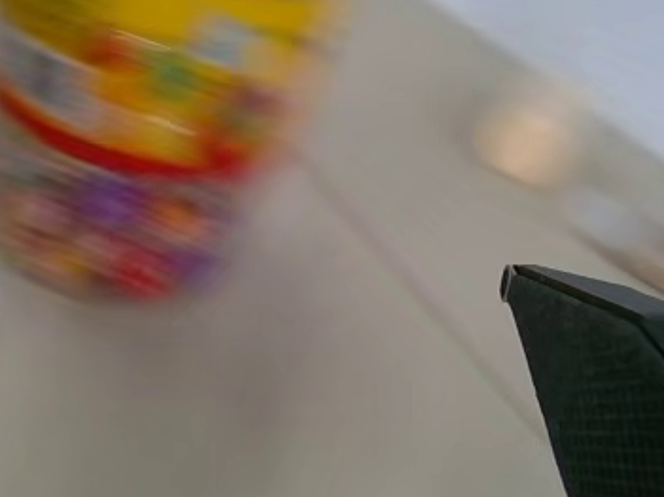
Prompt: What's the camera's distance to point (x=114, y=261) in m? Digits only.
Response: 0.271

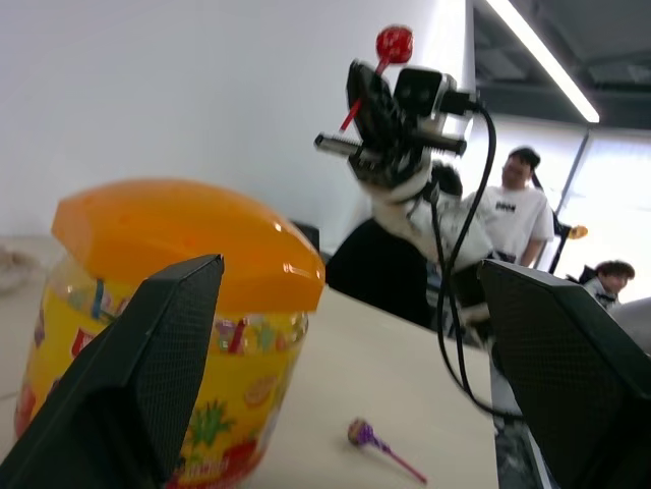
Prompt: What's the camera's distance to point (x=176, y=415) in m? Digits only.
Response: 0.071

